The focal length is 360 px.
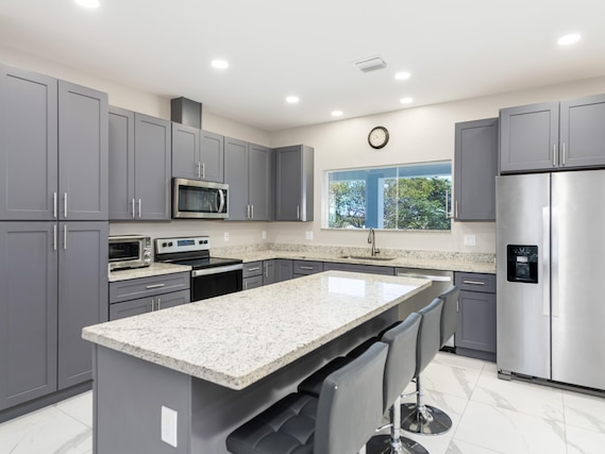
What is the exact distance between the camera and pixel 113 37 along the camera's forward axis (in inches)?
106

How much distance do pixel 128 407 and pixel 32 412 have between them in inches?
75.0

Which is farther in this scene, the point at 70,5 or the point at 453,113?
the point at 453,113

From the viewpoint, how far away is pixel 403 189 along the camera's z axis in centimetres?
457

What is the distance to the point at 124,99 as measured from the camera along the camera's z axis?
3657 millimetres

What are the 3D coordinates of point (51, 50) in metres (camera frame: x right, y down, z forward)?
(-2.02, -1.42, 2.90)

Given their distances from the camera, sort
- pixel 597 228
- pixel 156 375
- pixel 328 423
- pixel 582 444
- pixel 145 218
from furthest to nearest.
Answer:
1. pixel 145 218
2. pixel 597 228
3. pixel 582 444
4. pixel 156 375
5. pixel 328 423

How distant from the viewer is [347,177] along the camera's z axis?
5.05 meters

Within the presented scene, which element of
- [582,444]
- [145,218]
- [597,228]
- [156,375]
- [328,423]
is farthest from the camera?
[145,218]

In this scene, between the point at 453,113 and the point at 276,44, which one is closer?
the point at 276,44

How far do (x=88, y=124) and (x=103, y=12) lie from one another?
867mm

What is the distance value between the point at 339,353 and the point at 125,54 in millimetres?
2870

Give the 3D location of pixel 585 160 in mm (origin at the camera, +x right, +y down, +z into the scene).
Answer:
(2349, -556, 2960)

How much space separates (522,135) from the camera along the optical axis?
3205mm

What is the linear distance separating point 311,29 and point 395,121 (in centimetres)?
222

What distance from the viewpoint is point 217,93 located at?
388 centimetres

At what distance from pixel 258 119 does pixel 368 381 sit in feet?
14.2

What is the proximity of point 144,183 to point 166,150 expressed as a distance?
1.41 ft

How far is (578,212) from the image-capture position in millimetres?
2799

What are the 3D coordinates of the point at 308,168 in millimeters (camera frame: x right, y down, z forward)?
(93, -827, 5070)

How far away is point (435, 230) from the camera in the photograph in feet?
14.0

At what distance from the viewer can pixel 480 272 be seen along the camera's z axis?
3.42 m

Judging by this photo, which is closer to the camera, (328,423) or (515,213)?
(328,423)
